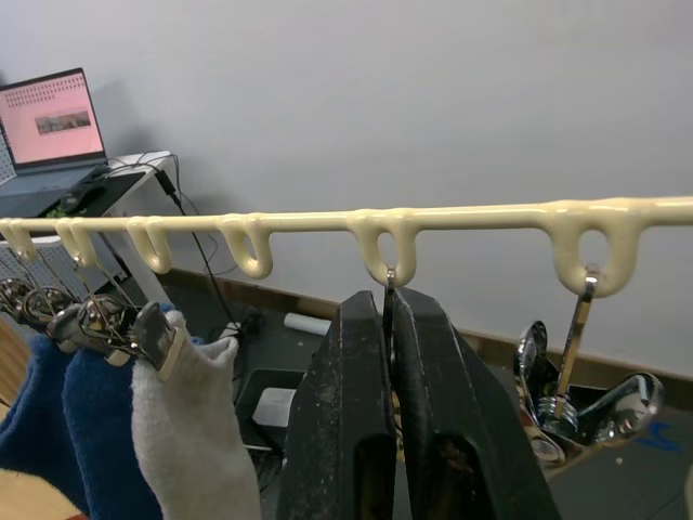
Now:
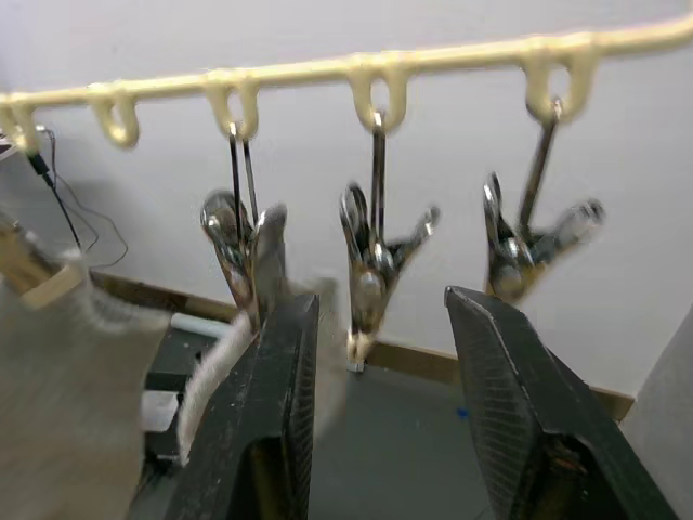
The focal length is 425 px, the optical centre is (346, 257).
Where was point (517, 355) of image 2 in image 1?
on the gripper
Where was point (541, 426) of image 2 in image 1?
on the gripper
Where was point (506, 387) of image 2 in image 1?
on the gripper
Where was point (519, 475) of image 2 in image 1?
on the gripper
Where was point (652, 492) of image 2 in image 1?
on the gripper
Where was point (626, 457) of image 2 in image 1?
on the gripper
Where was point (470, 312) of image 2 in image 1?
on the gripper
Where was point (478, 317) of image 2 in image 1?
on the gripper
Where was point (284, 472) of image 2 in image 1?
on the gripper
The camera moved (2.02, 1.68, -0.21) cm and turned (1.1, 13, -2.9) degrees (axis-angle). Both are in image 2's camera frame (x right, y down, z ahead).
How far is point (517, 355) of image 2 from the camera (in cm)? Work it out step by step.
In image 1: it moves with the camera, so can't triangulate
Depth by eye ≈ 7.0 cm
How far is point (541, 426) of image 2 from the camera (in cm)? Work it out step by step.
In image 1: it moves with the camera, so can't triangulate
Depth by eye ≈ 6.0 cm
